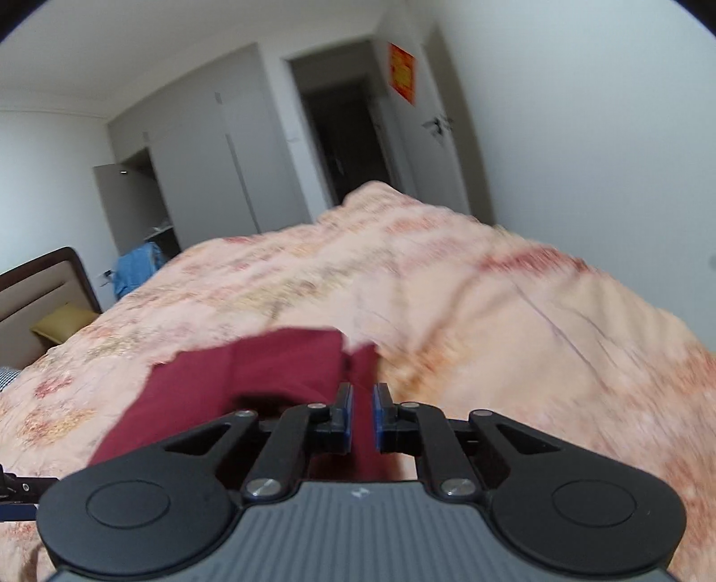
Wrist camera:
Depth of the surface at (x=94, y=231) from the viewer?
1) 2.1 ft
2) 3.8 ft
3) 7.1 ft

3)

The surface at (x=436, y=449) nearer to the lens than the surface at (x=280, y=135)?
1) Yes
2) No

1)

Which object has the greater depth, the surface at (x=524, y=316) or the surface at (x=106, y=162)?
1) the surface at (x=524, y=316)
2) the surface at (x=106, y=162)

2)

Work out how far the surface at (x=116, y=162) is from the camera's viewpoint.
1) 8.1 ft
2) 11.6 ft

1)

